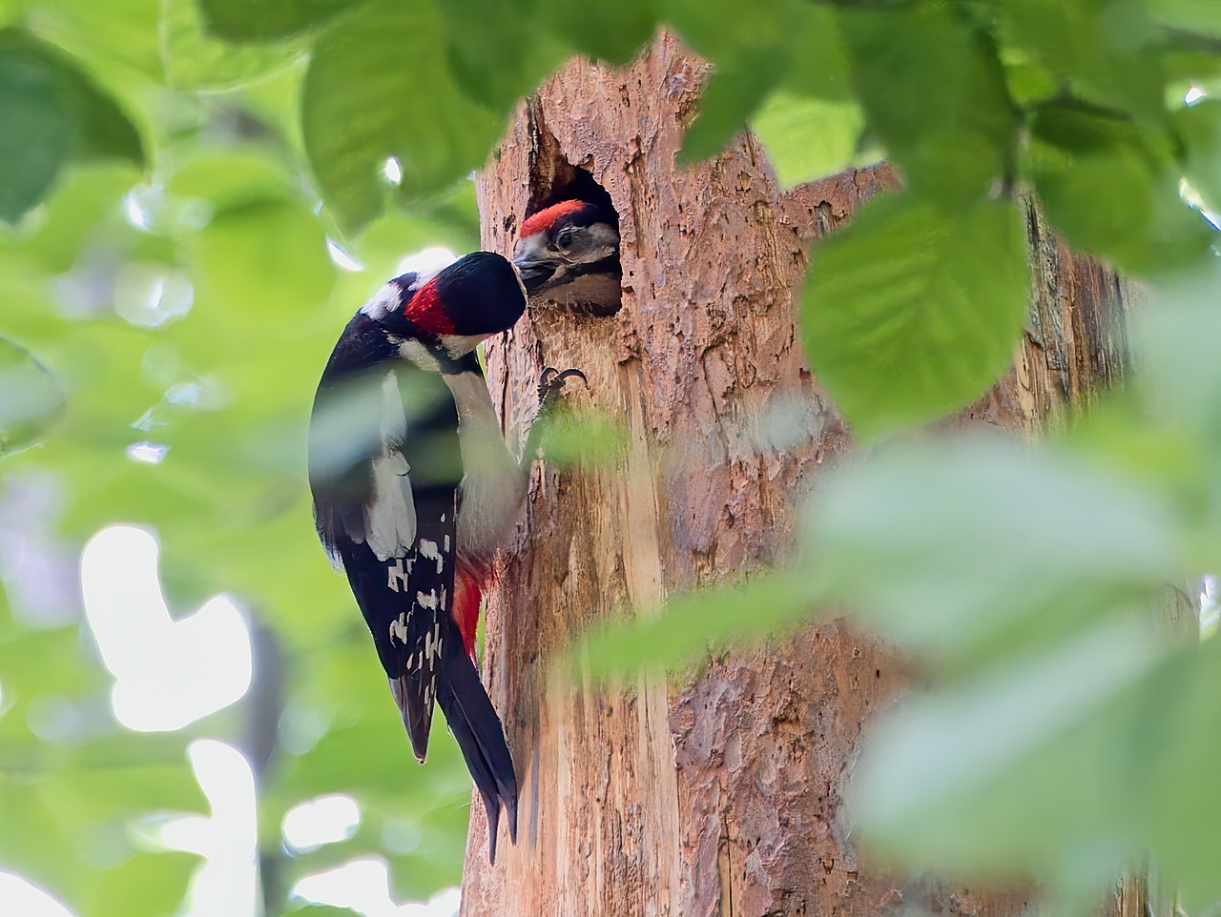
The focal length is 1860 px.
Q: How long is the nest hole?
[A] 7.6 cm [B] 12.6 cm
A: [A] 7.6 cm
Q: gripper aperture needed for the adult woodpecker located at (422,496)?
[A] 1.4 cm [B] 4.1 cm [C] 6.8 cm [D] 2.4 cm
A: [C] 6.8 cm
